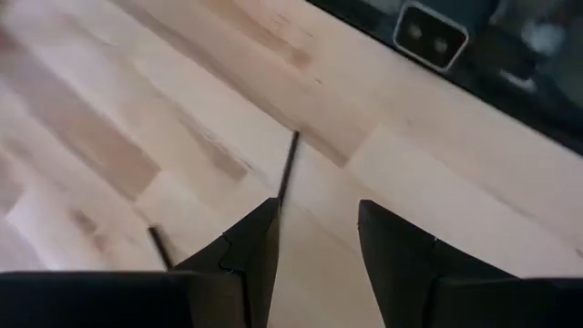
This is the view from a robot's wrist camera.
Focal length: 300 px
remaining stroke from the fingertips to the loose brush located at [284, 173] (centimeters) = 11.8
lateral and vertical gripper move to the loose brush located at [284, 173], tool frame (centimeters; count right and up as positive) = -1.7, -2.8
